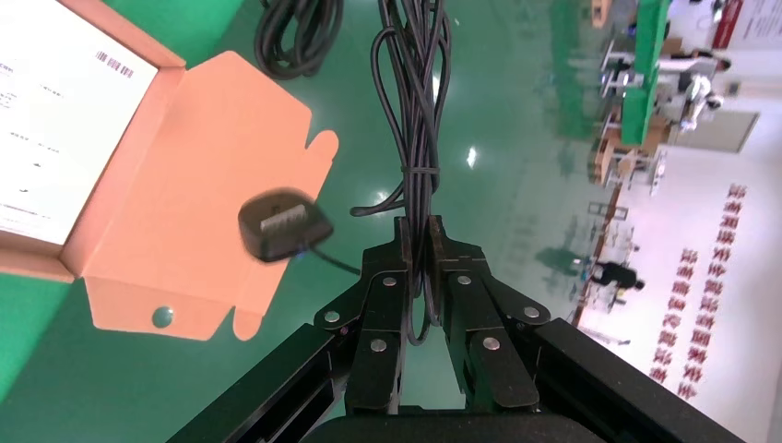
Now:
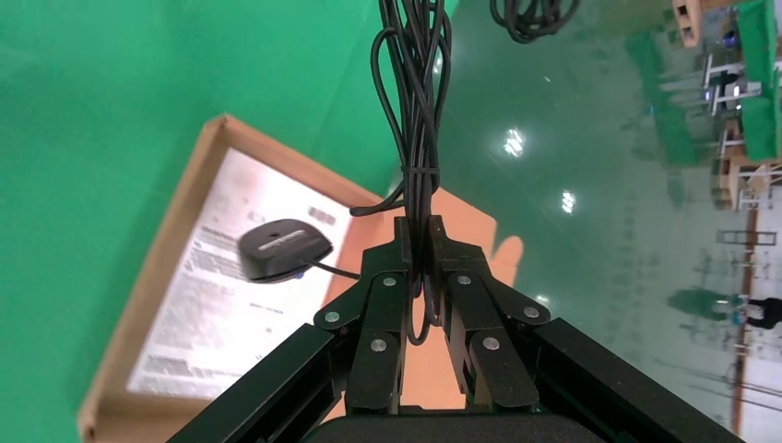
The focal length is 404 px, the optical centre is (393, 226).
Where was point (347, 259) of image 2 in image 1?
[142, 115]
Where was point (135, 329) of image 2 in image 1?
out of view
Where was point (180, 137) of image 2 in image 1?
out of view
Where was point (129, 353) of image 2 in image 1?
out of view
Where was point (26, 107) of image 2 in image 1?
out of view
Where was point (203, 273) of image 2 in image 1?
out of view
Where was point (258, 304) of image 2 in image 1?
[24, 135]
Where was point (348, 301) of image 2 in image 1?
on the gripper
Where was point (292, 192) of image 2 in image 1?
[80, 30]
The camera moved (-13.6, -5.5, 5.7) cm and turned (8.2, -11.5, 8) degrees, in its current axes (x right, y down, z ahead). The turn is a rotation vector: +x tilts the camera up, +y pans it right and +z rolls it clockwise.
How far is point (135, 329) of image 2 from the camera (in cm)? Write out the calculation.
Same point in image 1: out of view, so can't triangulate
Depth ≈ 30.4 cm
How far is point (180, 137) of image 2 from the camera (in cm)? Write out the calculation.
Same point in image 1: out of view, so can't triangulate
Depth ≈ 32.4 cm
